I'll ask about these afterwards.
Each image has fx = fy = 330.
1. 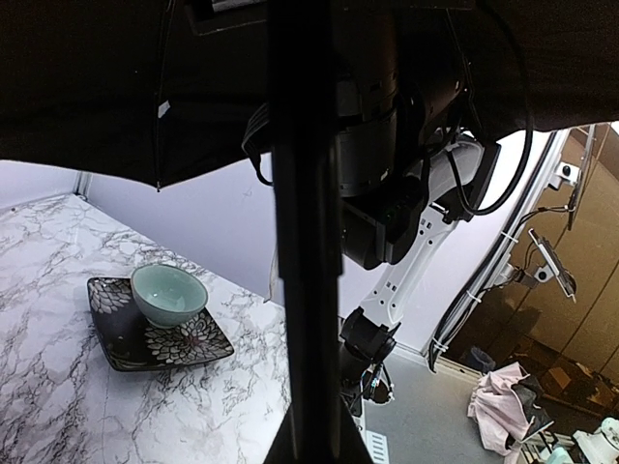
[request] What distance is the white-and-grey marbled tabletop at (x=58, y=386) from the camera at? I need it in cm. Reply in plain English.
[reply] Estimated at 26.6 centimeters.
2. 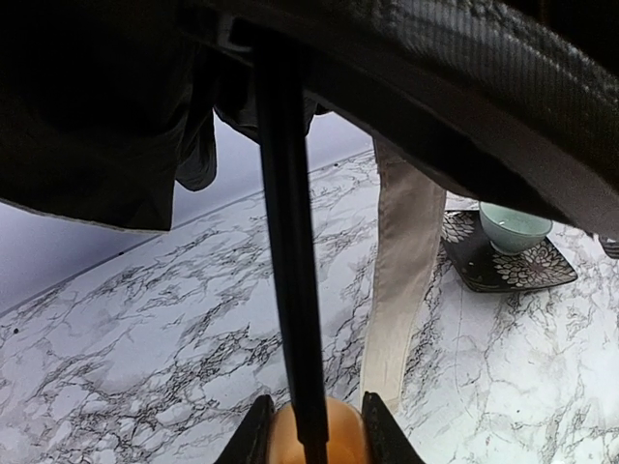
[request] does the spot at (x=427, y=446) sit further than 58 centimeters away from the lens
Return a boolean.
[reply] False
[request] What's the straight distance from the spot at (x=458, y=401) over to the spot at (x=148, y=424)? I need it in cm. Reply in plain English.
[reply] About 31.0 centimeters apart.
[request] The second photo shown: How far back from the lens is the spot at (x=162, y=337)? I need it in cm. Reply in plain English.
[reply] Estimated at 35.5 centimeters.
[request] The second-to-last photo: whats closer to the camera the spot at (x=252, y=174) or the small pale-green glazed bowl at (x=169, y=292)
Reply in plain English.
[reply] The small pale-green glazed bowl at (x=169, y=292) sits closer.
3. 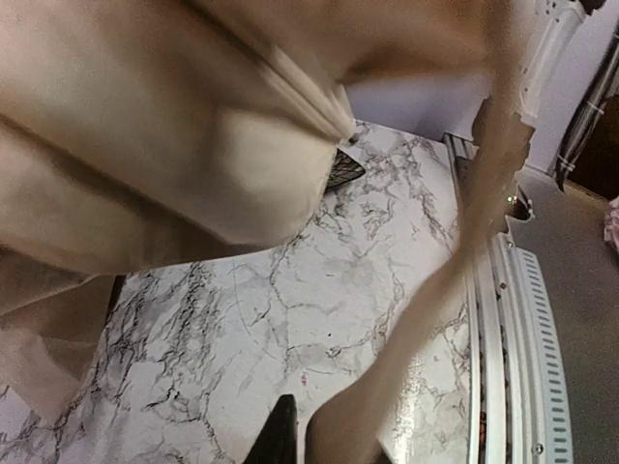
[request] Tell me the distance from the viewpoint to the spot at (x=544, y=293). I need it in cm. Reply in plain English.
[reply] Somewhere near 34.4 centimeters.
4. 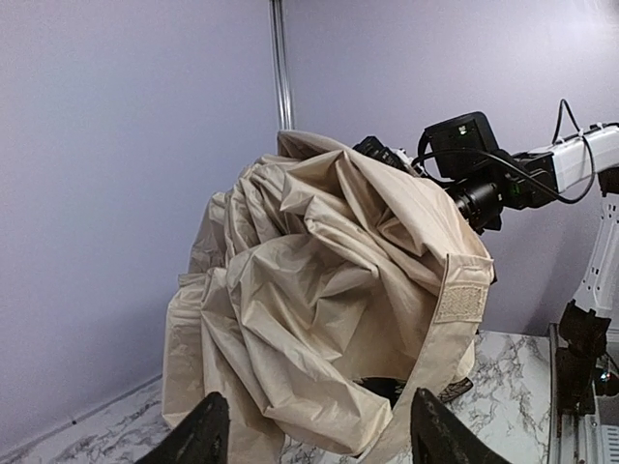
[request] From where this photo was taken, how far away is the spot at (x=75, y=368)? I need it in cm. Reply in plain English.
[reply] 47.3 centimeters.
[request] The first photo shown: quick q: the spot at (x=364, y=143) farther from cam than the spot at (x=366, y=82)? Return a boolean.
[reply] True
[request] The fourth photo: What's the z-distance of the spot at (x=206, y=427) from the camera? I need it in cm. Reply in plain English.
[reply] 7.0 centimeters from the camera.
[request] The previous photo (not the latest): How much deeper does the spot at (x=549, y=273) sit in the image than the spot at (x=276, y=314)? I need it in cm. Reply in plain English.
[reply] Just about 9.4 centimeters.
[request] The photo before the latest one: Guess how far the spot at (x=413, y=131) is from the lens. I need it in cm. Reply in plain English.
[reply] Close to 67.0 centimeters.
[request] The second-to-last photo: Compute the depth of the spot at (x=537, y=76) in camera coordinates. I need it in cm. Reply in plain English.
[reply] I'd estimate 32.6 centimeters.
